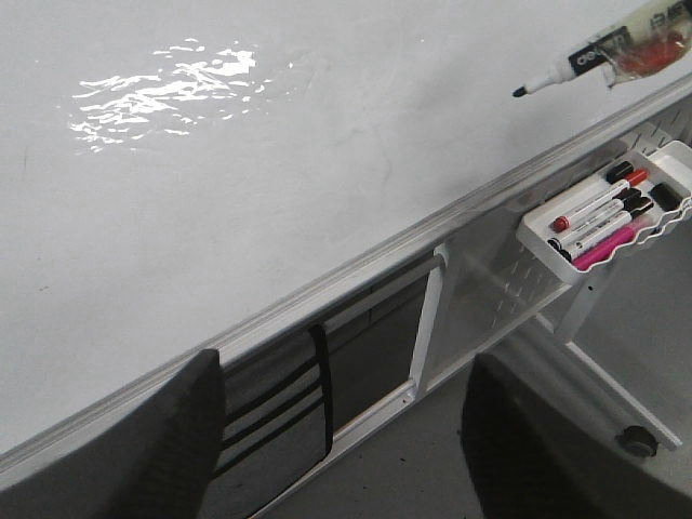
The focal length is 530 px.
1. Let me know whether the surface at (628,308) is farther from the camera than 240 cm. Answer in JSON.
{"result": false}
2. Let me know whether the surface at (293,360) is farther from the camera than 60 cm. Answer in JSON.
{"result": false}
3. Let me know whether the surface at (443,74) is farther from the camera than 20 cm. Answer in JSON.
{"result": true}
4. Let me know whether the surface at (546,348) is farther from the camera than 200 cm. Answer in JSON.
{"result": false}
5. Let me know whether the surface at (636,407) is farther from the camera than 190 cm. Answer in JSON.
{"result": false}
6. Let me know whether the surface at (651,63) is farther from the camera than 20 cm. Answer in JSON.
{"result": true}
